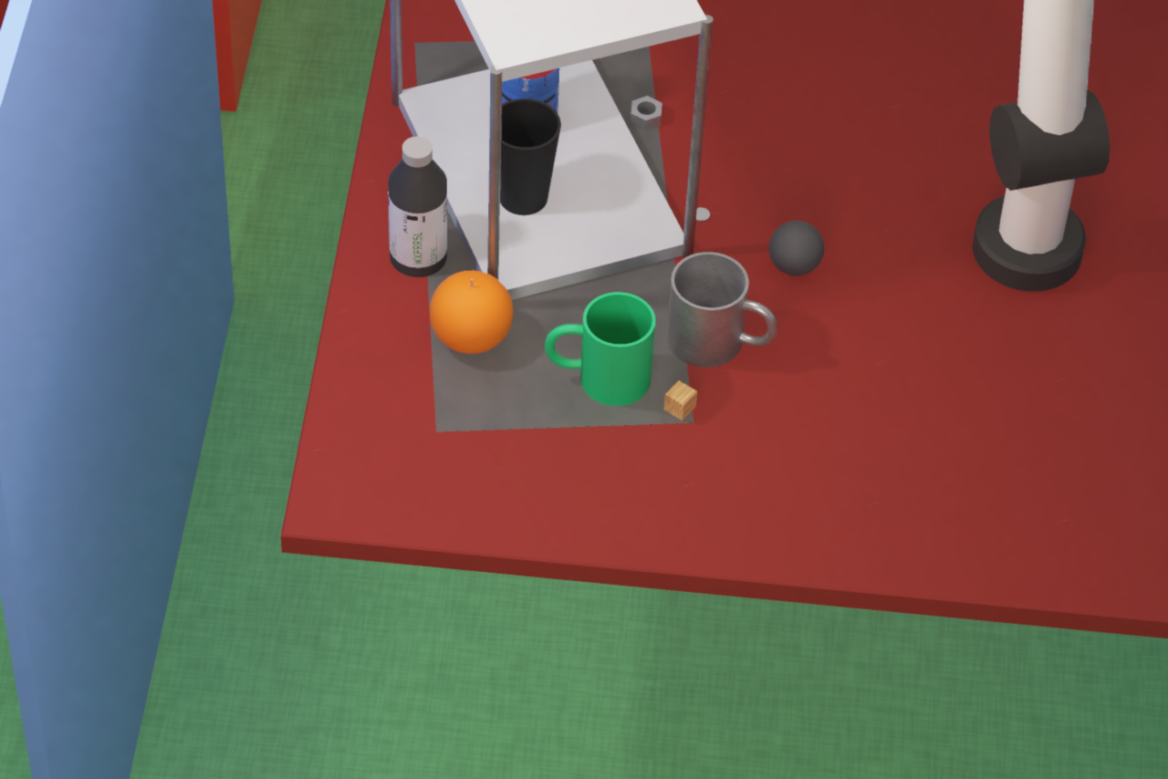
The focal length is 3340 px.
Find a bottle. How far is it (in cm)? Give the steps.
Position in the image: (418, 212)
Opposite edges: (389, 207), (446, 207)
Apparent size = 446 - 389 = 57 px
Actual size: about 5.8 cm
Depth = focal length * actual size / apparent size = 3340 * 5.8 / 57 = 339.9 cm
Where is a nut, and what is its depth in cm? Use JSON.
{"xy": [648, 108], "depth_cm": 357.0}
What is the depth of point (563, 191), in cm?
347.5
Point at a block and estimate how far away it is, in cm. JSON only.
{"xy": [680, 399], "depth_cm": 328.6}
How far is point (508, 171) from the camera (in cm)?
339.7
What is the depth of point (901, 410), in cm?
332.1
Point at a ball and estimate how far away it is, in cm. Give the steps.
Position in the image: (796, 248)
Opposite edges: (769, 248), (823, 248)
Apparent size = 823 - 769 = 54 px
Actual size: about 5.5 cm
Depth = focal length * actual size / apparent size = 3340 * 5.5 / 54 = 340.2 cm
